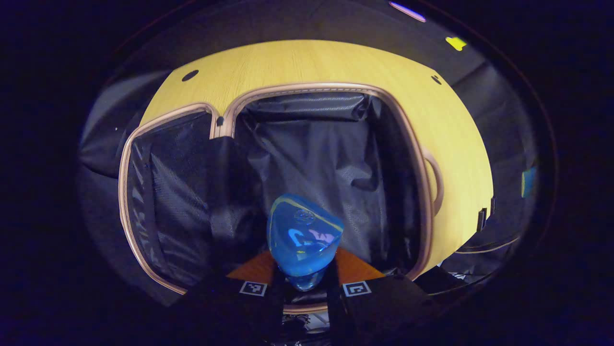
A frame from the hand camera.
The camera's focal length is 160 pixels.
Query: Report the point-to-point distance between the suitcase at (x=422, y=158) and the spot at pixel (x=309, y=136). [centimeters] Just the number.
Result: 15.4
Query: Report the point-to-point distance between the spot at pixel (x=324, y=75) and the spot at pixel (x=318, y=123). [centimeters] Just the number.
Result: 15.9
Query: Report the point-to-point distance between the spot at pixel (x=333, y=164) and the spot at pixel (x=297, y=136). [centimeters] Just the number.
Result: 6.6
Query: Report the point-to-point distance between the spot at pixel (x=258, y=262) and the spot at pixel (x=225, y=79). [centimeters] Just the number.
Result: 37.1
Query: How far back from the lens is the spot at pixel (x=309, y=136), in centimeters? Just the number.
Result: 20.8
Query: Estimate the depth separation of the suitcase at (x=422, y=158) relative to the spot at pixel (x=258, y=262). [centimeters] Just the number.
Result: 5.1
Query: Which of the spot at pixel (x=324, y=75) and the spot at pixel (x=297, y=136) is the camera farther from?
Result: spot at pixel (x=324, y=75)
